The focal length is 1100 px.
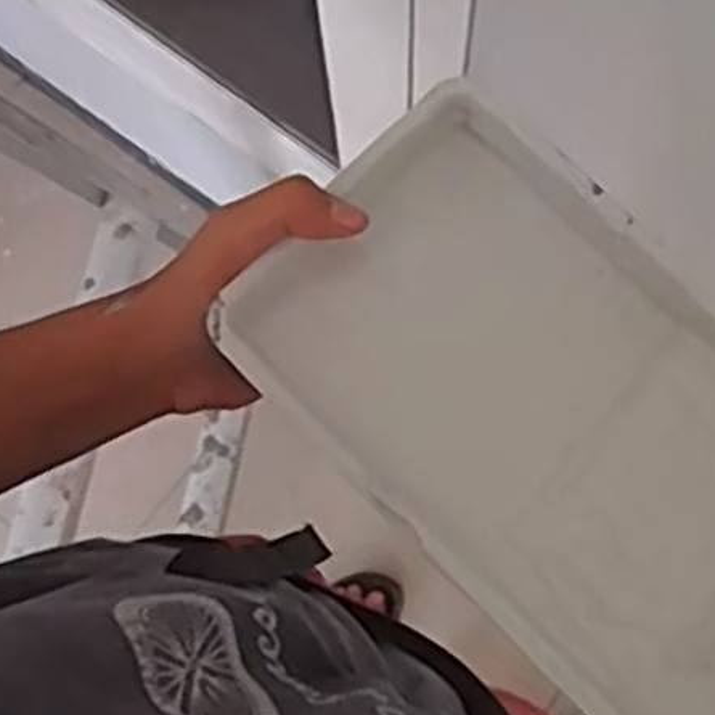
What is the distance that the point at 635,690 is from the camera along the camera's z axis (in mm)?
421

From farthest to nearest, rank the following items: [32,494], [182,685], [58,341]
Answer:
[32,494] > [58,341] > [182,685]

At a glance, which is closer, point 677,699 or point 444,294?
point 677,699

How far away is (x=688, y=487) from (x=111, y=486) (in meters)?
1.02

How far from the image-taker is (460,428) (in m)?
0.47

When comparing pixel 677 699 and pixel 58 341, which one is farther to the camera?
pixel 58 341

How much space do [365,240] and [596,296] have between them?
10.4cm

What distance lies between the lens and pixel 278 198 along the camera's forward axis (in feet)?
1.44

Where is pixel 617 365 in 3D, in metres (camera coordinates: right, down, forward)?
(0.111, 0.004, 0.460)

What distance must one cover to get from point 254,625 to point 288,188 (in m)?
0.17

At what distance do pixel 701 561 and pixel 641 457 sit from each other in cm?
4.7

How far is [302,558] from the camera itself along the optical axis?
26.76 inches

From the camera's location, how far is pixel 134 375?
47.4 cm

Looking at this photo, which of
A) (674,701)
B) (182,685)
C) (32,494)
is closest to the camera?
(182,685)

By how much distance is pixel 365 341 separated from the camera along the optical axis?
473 mm

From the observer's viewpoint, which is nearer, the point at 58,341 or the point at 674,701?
the point at 674,701

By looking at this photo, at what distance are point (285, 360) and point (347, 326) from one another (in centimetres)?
3.1

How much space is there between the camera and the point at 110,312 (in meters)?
0.47

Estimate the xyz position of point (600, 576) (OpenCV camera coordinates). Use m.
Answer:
(0.097, 0.086, 0.438)

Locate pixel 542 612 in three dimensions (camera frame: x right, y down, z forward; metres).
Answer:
(0.073, 0.099, 0.435)

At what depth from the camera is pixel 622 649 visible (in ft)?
1.40

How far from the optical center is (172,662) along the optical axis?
0.39 metres

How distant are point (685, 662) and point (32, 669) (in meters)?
0.23
